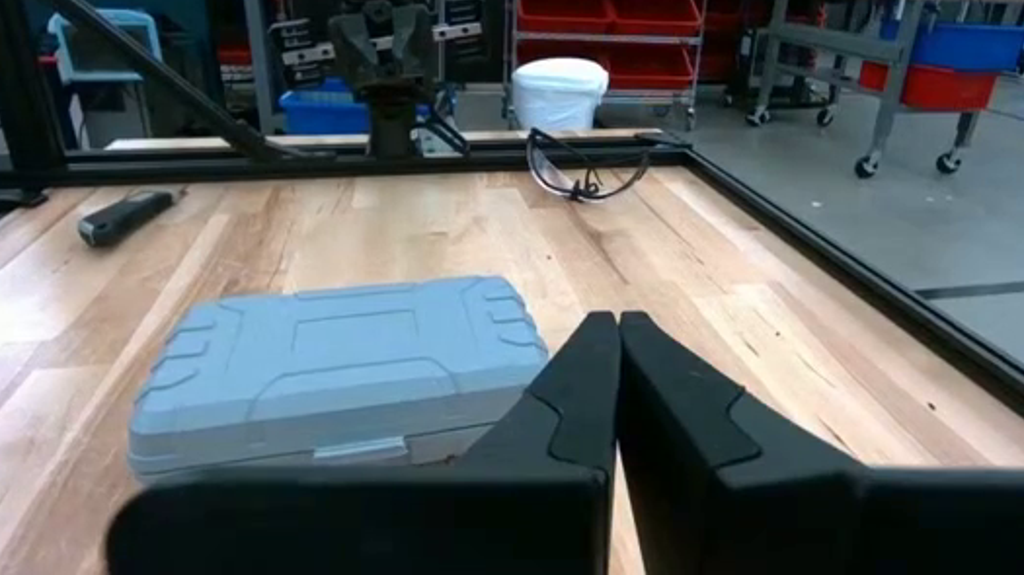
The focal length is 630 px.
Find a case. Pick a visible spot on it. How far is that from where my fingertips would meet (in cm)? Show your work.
Where the fingertips would meet: at (611, 335), depth ≈ 10.9 cm
Case: at (340, 359), depth ≈ 32.8 cm
Forward = object depth − fingertip depth = 32.8 − 10.9 = 21.9 cm
Right of the fingertips ≈ -12.0 cm
Down from the fingertips ≈ 5.0 cm
Total distance = √(forward² + right² + down²) = √(21.9² + (-12.0)² + 5.0²) = 25.5 cm
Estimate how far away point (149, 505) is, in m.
0.035
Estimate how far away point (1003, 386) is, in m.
0.399
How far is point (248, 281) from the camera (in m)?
0.490
